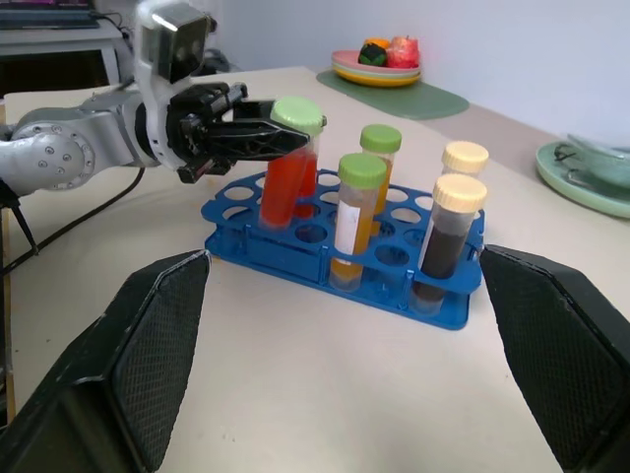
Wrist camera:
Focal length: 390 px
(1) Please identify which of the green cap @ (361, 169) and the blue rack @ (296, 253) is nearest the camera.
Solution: green cap
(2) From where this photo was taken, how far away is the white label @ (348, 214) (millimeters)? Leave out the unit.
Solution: 275
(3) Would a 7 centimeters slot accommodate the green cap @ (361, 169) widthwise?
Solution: Yes.
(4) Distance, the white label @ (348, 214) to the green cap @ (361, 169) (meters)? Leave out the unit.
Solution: 0.035
